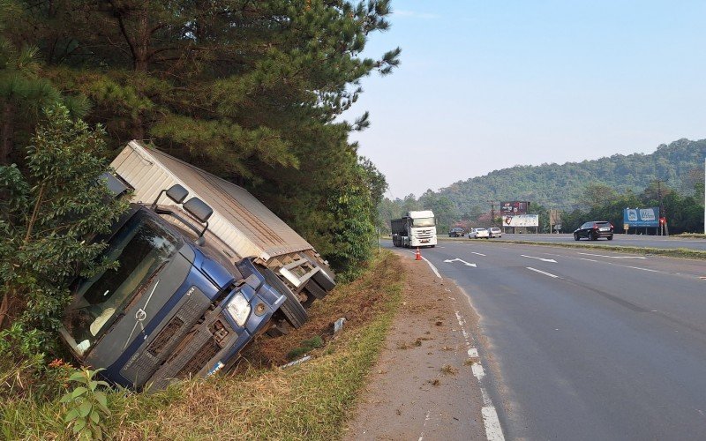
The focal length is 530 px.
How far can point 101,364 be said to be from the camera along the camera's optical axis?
5094 millimetres

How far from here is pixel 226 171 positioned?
1245 cm

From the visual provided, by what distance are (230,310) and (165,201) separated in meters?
3.49

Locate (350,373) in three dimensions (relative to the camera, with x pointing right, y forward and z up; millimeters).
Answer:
(-26, 6285, -1803)

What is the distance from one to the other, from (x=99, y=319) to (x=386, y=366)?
137 inches

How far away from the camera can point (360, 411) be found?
5215 mm

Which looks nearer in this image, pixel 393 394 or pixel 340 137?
pixel 393 394

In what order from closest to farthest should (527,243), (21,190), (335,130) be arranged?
(21,190)
(335,130)
(527,243)

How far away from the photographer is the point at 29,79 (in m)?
6.04

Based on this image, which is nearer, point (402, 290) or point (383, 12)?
point (383, 12)

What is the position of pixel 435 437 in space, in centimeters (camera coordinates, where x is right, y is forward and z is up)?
(71, 461, -188)

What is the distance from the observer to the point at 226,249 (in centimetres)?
777

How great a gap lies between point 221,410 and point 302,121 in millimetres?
8644

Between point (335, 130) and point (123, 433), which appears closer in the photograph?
point (123, 433)

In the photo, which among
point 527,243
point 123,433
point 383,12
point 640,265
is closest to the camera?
point 123,433

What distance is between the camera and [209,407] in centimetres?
493

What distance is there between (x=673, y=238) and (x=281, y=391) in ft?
139

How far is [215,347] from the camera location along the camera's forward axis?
5.50 m

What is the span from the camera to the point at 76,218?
5.46 metres

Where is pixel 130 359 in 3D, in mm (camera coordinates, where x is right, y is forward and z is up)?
(-2143, 5133, -1337)

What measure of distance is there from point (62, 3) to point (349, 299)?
33.0ft

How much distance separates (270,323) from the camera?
698 centimetres

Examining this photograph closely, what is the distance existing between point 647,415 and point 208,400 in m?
4.08
